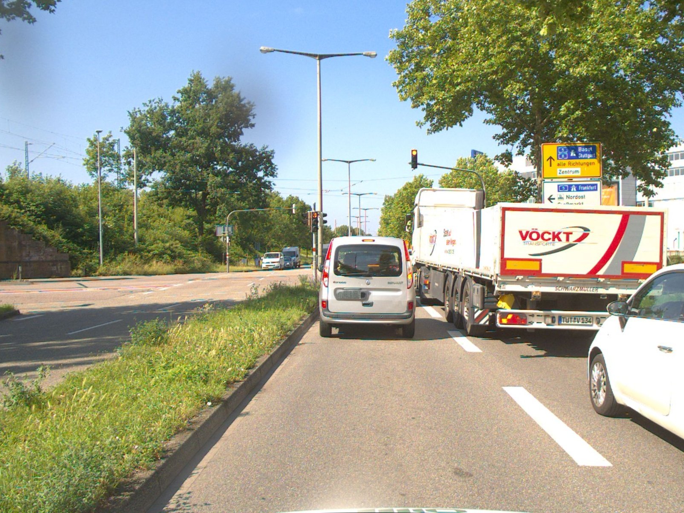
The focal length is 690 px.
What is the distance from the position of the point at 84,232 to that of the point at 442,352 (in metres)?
47.6

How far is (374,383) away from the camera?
8.07 metres

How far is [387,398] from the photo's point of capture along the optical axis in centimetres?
736

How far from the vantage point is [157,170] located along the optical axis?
257 ft

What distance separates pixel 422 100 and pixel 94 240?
37.5 m

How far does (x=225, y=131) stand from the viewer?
80471 millimetres

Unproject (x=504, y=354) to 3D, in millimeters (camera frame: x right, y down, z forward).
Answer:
(2444, 1400, 10268)

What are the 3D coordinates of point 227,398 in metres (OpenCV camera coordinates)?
(-1.07, 1.26, 6.49)

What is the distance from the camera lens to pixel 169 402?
591 cm

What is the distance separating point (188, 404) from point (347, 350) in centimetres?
506

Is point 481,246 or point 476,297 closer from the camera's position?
point 481,246

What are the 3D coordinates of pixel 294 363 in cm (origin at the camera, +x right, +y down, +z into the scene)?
(-65, 140, 955)

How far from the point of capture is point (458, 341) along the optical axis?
476 inches

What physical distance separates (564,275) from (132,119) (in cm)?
7550

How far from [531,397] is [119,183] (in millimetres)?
61290

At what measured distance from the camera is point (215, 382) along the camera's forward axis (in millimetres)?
6849

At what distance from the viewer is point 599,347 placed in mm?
6915

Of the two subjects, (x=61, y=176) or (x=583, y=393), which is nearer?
(x=583, y=393)

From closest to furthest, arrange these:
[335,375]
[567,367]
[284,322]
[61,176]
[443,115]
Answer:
[335,375]
[567,367]
[284,322]
[443,115]
[61,176]

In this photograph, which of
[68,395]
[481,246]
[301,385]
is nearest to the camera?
[68,395]

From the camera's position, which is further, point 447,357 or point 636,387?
point 447,357

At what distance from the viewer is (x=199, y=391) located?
6311 millimetres

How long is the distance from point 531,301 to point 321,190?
19383 millimetres
